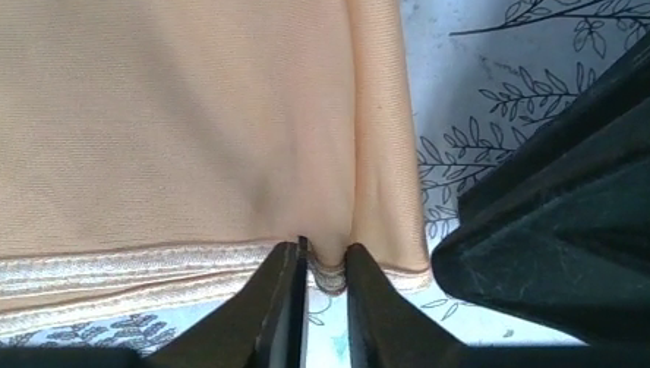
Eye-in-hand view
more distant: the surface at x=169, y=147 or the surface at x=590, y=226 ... the surface at x=169, y=147
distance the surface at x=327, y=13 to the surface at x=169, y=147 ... 47mm
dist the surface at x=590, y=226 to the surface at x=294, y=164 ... 67mm
